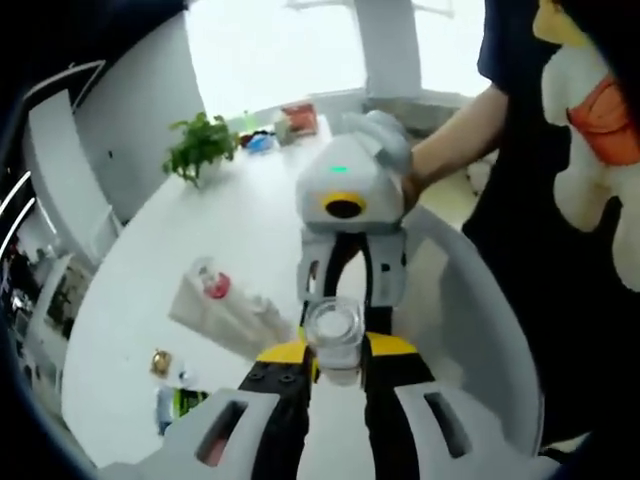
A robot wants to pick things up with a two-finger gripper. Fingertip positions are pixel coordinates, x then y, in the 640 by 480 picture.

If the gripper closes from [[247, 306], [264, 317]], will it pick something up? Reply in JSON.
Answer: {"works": false, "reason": "blocked"}

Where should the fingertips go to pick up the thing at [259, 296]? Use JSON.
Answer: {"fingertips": [[248, 319], [273, 295]]}

